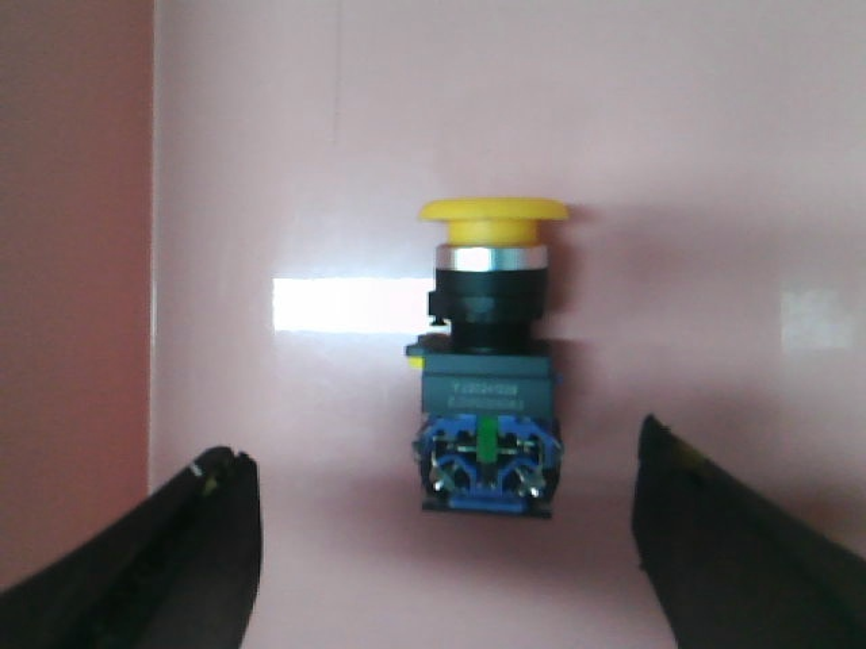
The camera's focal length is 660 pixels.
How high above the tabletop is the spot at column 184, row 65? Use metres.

about 0.000 m

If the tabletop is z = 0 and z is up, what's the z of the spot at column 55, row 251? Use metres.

about 0.041 m

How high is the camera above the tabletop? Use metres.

about 0.195 m

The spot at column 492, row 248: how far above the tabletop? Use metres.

about 0.037 m

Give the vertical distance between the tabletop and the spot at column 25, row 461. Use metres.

about 0.050 m

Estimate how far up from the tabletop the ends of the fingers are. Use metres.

about 0.080 m

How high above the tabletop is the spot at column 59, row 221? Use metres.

about 0.040 m

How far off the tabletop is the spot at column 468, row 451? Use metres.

about 0.035 m

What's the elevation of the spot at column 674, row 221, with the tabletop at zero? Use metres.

about 0.000 m

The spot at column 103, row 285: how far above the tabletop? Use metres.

about 0.024 m

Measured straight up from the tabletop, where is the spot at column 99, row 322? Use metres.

about 0.025 m

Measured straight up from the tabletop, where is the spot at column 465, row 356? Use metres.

about 0.035 m

